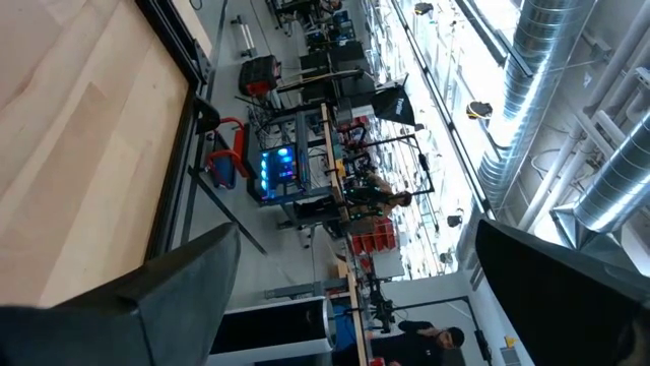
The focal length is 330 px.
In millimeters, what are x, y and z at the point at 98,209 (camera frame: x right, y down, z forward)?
(-230, 29, 336)

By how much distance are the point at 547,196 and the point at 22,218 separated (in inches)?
164.01

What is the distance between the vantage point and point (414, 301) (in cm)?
421.5

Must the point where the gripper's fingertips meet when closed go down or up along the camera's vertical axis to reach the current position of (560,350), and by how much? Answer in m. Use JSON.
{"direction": "down", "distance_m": 0.020}

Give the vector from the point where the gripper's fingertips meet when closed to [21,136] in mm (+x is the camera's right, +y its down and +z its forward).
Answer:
(-262, -56, 165)

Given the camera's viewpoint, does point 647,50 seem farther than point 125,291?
Yes

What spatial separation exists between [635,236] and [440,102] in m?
2.819

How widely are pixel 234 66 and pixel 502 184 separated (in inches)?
134.77

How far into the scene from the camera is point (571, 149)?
3.069m

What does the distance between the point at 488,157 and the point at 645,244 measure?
72.02 inches

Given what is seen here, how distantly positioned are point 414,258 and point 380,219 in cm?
150.7

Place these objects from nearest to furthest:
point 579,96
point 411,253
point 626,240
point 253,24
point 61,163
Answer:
point 61,163, point 626,240, point 579,96, point 253,24, point 411,253

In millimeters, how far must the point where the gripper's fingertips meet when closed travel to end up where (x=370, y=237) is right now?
3392

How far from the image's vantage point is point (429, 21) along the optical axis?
458.4 centimetres

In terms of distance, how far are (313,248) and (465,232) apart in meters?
2.141

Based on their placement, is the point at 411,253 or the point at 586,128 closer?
the point at 586,128

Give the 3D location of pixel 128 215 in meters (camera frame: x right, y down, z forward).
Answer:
(-0.222, 0.039, 0.377)

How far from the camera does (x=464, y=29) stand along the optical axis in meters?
3.941

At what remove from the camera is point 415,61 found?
4.803m

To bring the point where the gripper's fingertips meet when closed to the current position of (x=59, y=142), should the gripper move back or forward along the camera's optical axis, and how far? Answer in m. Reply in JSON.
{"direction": "forward", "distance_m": 0.199}

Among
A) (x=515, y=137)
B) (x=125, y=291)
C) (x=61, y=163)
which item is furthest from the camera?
(x=515, y=137)

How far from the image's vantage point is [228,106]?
9.671ft

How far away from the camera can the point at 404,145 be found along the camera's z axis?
4.524 meters

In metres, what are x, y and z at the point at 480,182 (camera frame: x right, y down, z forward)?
(2.094, 0.014, 4.317)

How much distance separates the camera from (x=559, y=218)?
2721mm

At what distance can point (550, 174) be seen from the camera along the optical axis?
3.319m

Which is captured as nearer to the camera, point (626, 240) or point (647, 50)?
point (647, 50)
